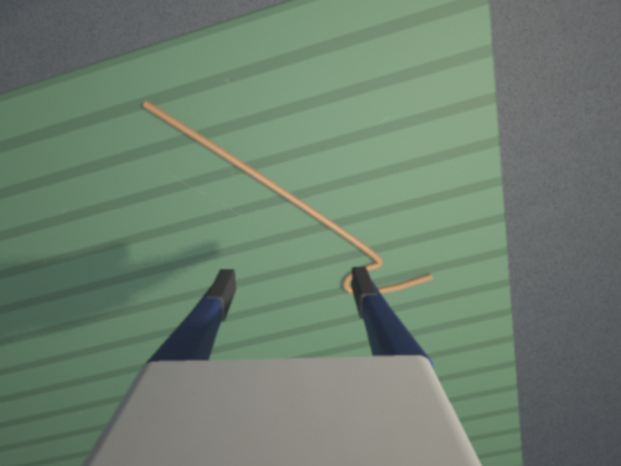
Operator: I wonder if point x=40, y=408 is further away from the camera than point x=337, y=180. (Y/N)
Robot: Y
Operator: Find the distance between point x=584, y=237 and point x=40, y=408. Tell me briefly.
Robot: approx 145.1 cm
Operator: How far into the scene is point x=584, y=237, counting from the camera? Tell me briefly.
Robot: Estimated at 110.1 cm.
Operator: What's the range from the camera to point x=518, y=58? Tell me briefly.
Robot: Its depth is about 87.6 cm.
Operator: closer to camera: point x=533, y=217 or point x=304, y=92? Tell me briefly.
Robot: point x=304, y=92
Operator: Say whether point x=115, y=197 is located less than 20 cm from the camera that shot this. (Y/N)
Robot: N
